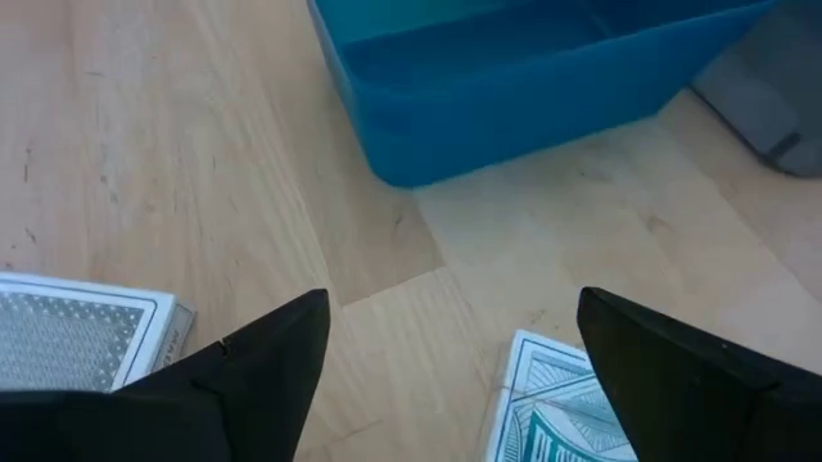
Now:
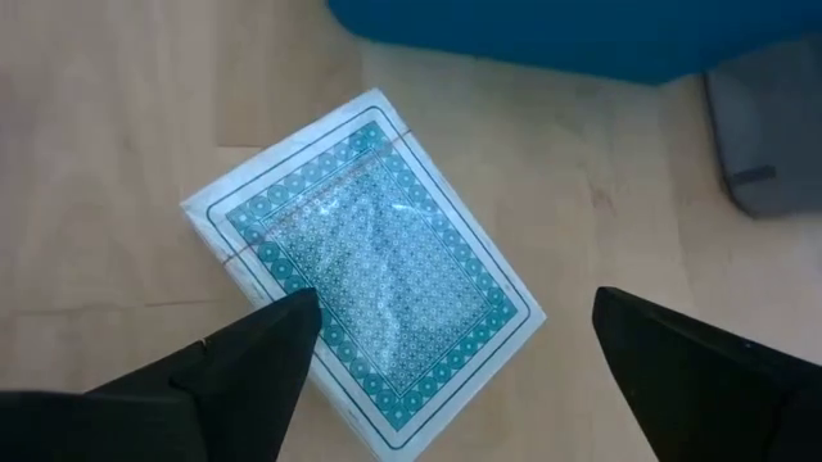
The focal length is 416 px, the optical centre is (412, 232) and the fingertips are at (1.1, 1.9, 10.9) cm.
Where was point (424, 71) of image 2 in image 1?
[466, 196]
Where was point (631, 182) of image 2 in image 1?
[672, 197]
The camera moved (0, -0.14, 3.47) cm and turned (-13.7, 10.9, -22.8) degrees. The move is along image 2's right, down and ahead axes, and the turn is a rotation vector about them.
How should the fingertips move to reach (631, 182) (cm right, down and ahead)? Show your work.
In image 1: (672, 197)
Lens distortion: small
Corrected for the turn = (672, 197) rotated by (13.7, -10.9, 22.8) degrees = (590, 187)
Disparity in x = 590 − 631 = -41 px
Pixels from centre = 590 − 412 = 178 px
Depth = (focal length × move right − pixels from centre × move ahead) / disparity = (416 × 0 − 178 × 3.47) / (-41) = (0 − 617.66) / (-41) = -617.66 / (-41) = 15.1 cm
Right of the camera = (x − centre x) × depth / focal length = (631 − 412) × 15.1 / 416 = 7.9 cm
Down from the camera = (y − centre y) × depth / focal length = (182 − 232) × 15.1 / 416 = -1.8 cm
From the fingertips = (right, down, depth) − fingertips = (7.9, -1.8, 15.1) − (1.1, 1.9, 10.9) = (6.8, -3.7, 4.2) cm
Between the fingers? no
